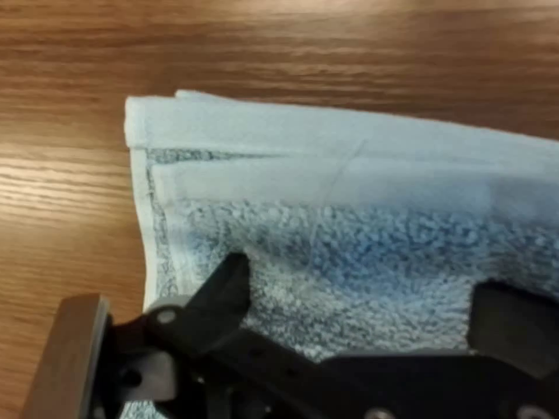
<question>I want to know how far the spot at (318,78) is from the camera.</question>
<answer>Around 0.14 metres</answer>
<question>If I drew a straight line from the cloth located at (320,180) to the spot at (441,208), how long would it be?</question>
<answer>Around 0.04 metres</answer>
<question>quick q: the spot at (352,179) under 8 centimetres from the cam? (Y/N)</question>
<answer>N</answer>
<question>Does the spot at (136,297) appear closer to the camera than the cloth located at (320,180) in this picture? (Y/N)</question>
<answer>N</answer>
